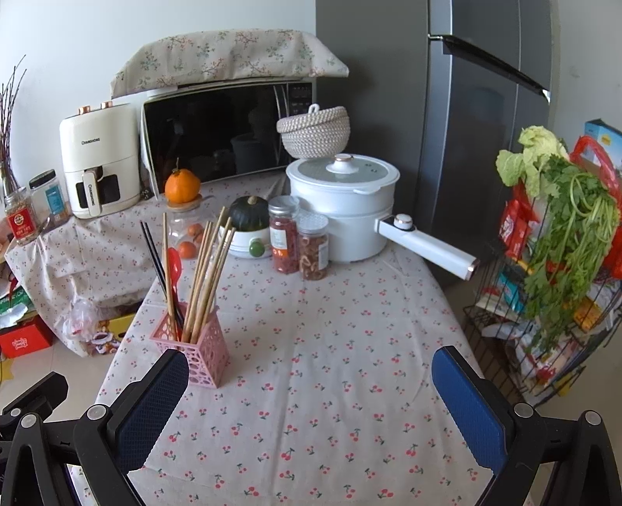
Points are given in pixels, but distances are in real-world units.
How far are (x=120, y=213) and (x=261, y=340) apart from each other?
21.72 inches

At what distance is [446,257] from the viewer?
0.46m

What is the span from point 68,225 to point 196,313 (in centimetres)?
58.7

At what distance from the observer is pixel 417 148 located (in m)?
0.68

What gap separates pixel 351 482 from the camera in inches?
10.10

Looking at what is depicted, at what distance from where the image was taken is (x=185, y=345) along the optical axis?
1.030 ft

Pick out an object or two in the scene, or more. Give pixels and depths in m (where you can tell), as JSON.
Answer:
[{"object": "white pot", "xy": [344, 202], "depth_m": 0.518}, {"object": "long handle", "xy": [428, 249], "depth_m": 0.485}, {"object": "wire vegetable rack", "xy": [510, 375]}, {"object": "pink perforated utensil basket", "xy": [194, 348], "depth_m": 0.313}, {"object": "bowl", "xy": [250, 240], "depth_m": 0.582}]

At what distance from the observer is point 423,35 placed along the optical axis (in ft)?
1.66

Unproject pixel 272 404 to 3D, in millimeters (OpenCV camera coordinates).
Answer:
(-55, 192, 352)

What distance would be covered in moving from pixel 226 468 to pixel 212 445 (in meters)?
0.04

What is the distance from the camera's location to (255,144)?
72.0 cm

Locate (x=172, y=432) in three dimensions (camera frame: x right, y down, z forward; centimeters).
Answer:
(-18.7, 22.7, 29.9)

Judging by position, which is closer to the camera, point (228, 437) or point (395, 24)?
point (228, 437)

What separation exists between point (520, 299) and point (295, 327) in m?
0.43

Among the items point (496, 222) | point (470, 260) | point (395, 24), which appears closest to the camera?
point (470, 260)

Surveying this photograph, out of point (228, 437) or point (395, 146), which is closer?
point (228, 437)

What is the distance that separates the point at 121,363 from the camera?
0.38 meters

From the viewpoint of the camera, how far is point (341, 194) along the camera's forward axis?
19.99 inches
